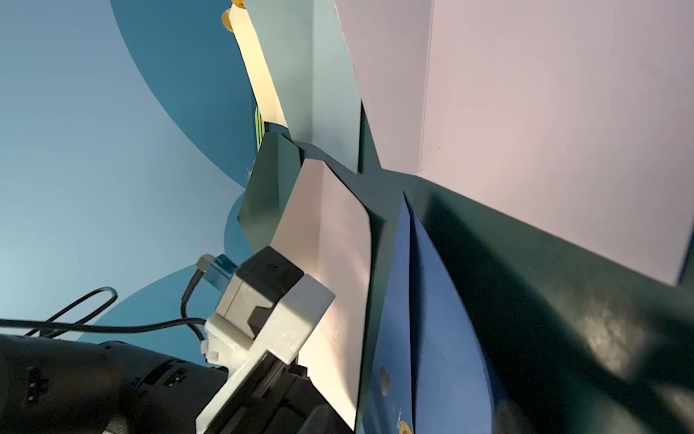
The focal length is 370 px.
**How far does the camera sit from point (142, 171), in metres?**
0.72 metres, roughly.

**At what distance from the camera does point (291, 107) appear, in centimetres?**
I'd estimate 33 centimetres.

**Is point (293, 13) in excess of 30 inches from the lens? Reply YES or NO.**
NO

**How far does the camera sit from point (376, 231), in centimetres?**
About 22 centimetres.

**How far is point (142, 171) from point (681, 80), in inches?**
My estimate is 31 inches.

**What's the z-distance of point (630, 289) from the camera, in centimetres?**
The depth is 8 centimetres.

